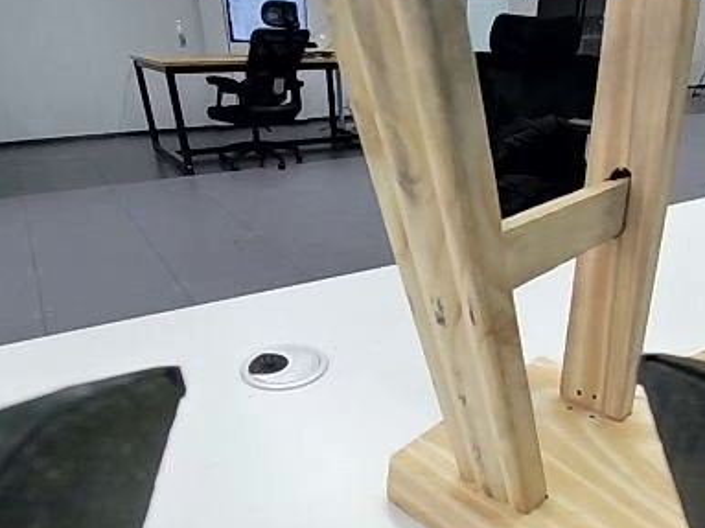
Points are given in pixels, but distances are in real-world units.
> distance from pixel (392,146) to pixel (304,481)? No need to be exact.
20 cm or so.
> distance camera pixel (304,481)
No need to be exact.
29 cm, roughly.
> Judging from the image, how far is pixel (542,254) from pixel (91,495)? No need to be exact.
About 18 cm apart.
> Which has more distance from the camera: pixel (542,254) or pixel (392,146)?
My answer is pixel (542,254).
> Can you tell how far pixel (453,45) is from the camera? No need to be exact.
Somewhere near 16 cm.
> Depth estimate for pixel (284,319), please. No need to be exact.
Approximately 46 cm.
> Along the viewing direction, how far away is pixel (630,98)? No need to be exact.
Around 24 cm.
> Distance between pixel (630,98) and pixel (284,319) please
No need to be exact.
The distance is about 30 cm.
